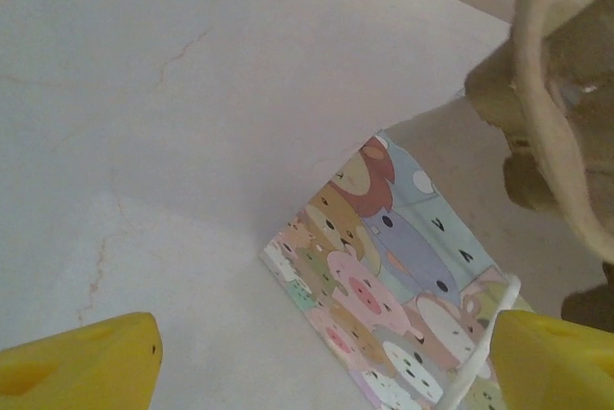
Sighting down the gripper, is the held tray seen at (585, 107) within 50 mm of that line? No
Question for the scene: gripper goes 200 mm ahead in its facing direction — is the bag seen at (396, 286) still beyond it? No
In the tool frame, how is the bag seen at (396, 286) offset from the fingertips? Right 39 mm; down 73 mm; forward 102 mm
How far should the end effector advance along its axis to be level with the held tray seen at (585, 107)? 107 mm
